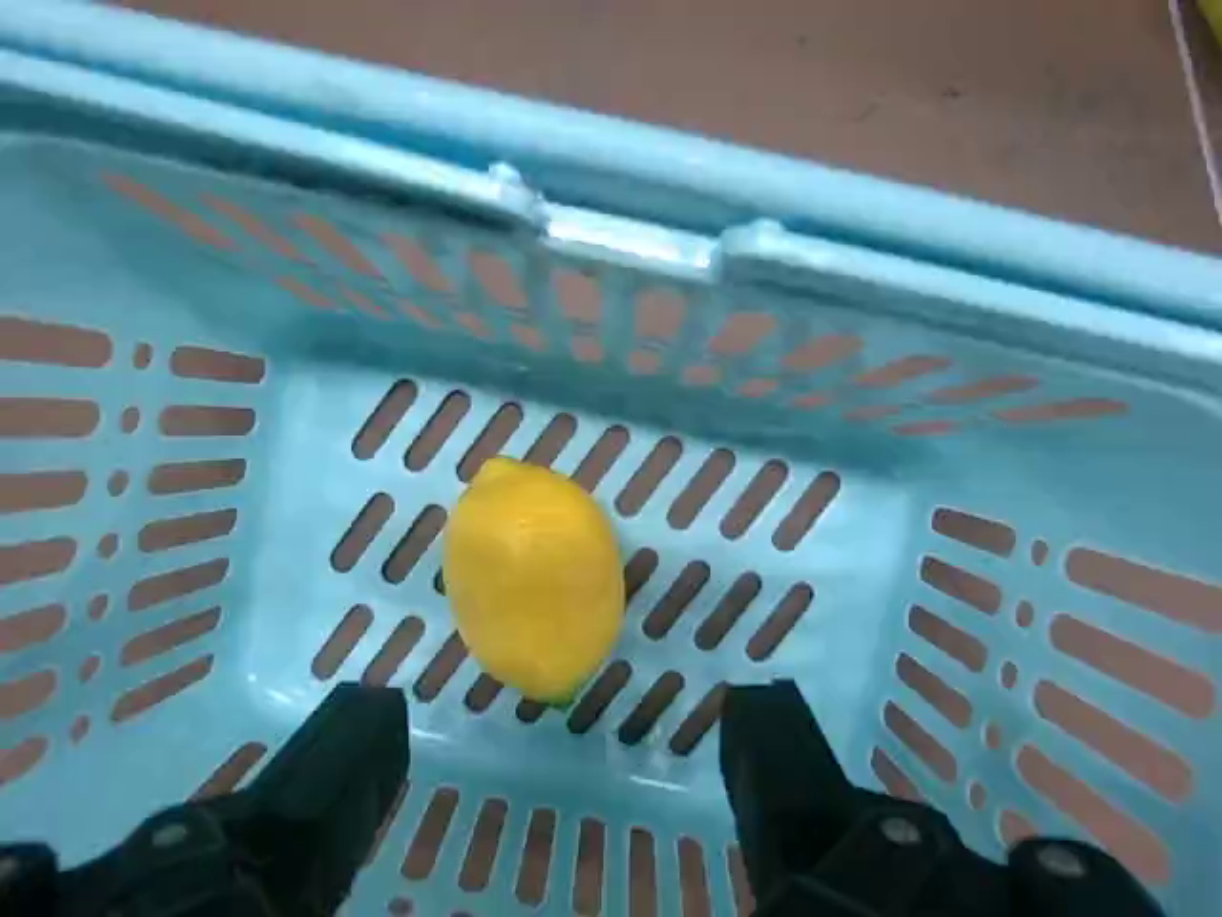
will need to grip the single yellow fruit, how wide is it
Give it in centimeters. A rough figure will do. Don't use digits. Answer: Seven centimetres.
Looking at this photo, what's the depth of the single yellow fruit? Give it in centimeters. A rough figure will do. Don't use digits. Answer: Twenty-five centimetres.
